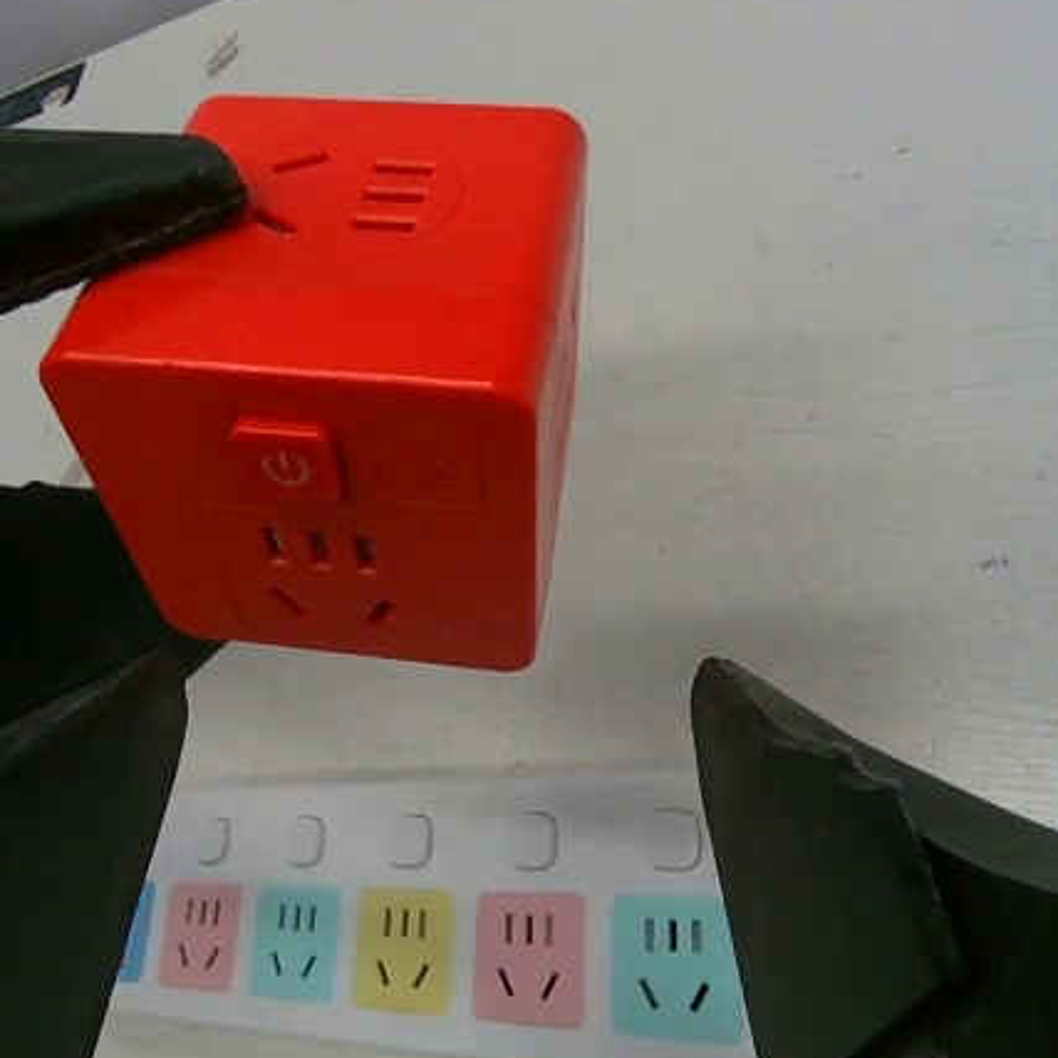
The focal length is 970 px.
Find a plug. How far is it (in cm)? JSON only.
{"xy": [340, 377], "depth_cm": 10.6}
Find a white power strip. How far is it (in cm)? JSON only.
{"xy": [427, 922], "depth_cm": 28.5}
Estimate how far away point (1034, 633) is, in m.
0.254
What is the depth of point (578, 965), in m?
0.258
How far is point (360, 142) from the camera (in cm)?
12.8
